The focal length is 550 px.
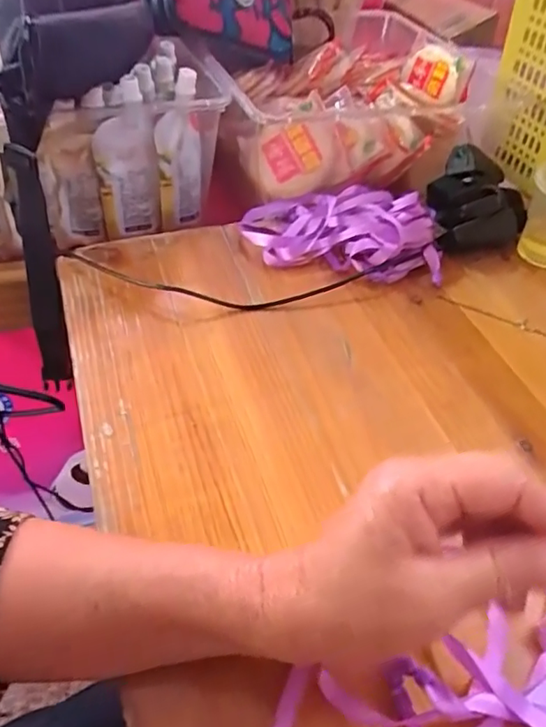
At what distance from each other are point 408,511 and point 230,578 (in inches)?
3.13

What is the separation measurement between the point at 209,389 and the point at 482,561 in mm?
219

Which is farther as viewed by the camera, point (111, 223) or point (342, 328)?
point (111, 223)

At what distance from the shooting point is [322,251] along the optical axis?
0.49 metres

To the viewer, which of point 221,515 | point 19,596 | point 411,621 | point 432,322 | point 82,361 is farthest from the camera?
point 432,322

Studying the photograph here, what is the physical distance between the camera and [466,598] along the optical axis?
198 millimetres

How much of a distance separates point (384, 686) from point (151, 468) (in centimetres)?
17.3

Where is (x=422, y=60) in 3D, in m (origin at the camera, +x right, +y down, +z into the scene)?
(0.177, -0.361, 0.655)

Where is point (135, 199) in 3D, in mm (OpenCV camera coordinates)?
(-133, -159, 534)

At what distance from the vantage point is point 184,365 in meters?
0.39

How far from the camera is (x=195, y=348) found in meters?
0.41

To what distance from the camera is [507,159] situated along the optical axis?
0.61 meters

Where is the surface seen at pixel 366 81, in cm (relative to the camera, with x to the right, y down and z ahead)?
(11.3, -33.8, 66.0)

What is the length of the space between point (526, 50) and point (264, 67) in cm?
28.8

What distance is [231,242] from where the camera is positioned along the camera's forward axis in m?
0.50

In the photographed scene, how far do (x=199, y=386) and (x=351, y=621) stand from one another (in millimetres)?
212

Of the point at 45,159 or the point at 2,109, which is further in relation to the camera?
the point at 45,159

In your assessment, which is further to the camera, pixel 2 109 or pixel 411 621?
pixel 2 109

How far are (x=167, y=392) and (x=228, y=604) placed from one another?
0.594ft

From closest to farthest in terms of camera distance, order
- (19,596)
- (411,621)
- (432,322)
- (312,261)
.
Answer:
(411,621), (19,596), (432,322), (312,261)

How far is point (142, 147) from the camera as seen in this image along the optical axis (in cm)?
51.2

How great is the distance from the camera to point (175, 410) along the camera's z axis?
1.198ft

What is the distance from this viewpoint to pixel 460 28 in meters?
1.58
